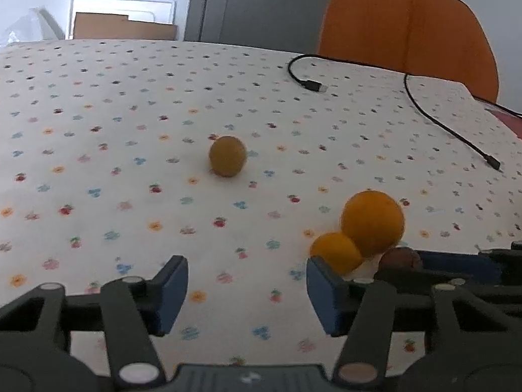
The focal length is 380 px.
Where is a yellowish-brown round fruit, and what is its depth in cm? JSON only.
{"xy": [226, 155], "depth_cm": 23.6}
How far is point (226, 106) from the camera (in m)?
0.319
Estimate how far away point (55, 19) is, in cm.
135.6
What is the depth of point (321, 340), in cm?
15.9
